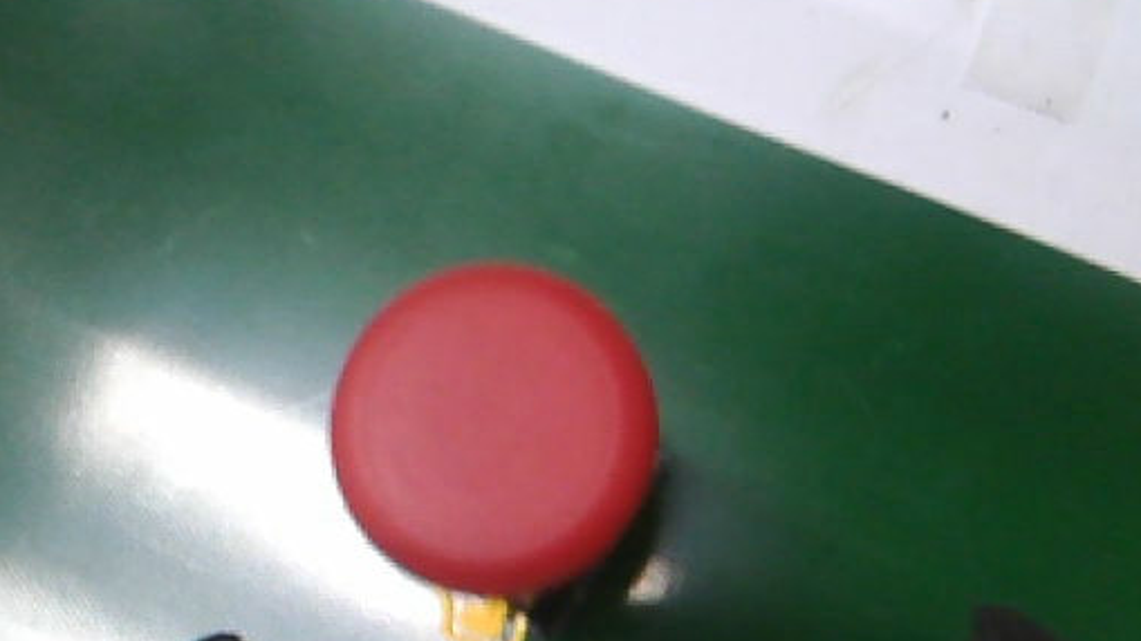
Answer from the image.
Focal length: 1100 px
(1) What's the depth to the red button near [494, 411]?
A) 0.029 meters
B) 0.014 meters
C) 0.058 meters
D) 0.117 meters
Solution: D
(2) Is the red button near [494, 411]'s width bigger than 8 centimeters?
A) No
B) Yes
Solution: A
